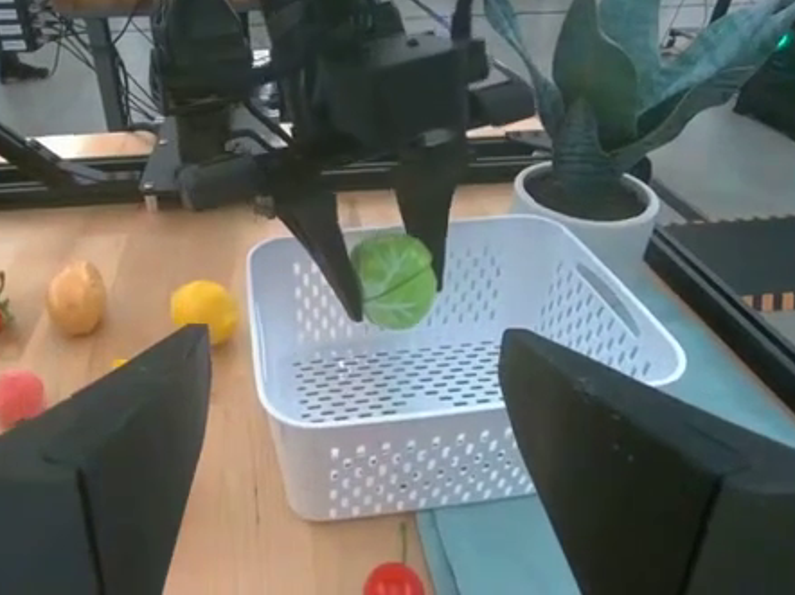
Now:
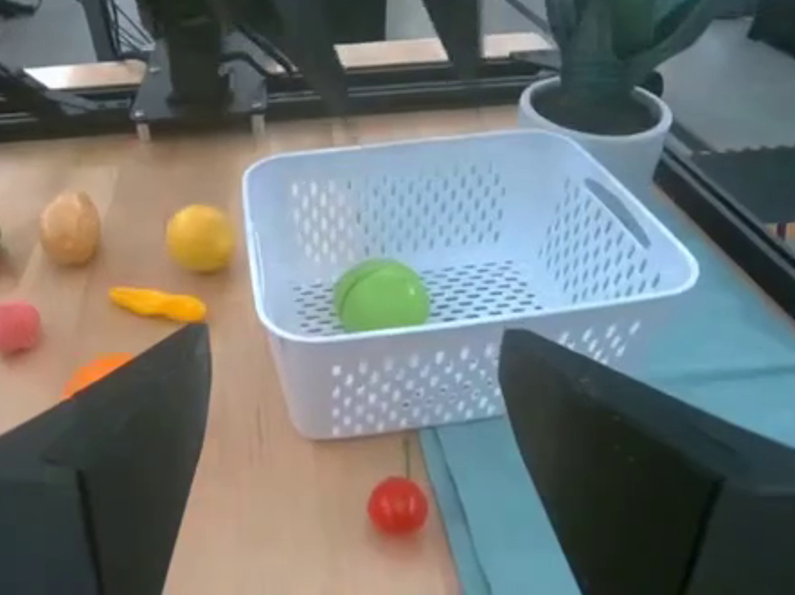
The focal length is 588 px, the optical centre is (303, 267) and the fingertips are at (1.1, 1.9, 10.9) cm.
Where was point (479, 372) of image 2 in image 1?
[475, 456]
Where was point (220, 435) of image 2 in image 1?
[218, 513]
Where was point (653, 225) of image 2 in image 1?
[642, 313]
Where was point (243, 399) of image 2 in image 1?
[242, 476]
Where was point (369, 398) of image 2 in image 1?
[367, 480]
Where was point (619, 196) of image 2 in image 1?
[609, 285]
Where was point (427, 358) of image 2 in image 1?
[423, 442]
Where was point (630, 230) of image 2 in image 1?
[620, 317]
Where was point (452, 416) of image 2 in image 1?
[449, 498]
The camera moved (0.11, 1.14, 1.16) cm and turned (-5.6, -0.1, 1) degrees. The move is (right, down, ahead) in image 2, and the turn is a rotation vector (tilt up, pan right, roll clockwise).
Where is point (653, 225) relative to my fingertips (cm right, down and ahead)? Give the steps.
In image 1: (642, 313)
Lens distortion: small
Corrected for the turn = (642, 313) rotated by (5.6, 0.1, -1) degrees = (643, 250)
Parallax in y = 250 - 225 = 25 px
Pixels from centre = 250 - 267 = -17 px
Depth = (focal length * move down - pixels from centre * move ahead) / parallax = (588 * 1.14 - (-17) * 1.16) / 25 = (670.32 - (-19.72)) / 25 = 690.04 / 25 = 27.6 cm
Right of the camera ≈ 16.7 cm
Down from the camera ≈ -2.0 cm
From the fingertips = (right, down, depth) - fingertips = (16.7, -2.0, 27.6) - (1.1, 1.9, 10.9) = (15.6, -3.9, 16.7) cm
Would closing now pinch that exact spot? no
